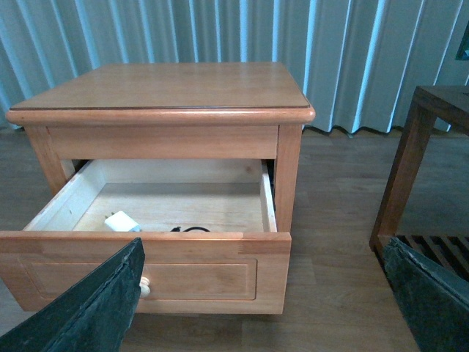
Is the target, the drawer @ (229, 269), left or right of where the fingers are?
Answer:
Left, judging by the image.
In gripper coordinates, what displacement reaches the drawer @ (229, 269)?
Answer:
It's 1.6 cm left, 20.4 cm down and 17.8 cm forward in the gripper's frame.
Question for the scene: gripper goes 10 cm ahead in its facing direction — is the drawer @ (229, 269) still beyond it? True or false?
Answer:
true
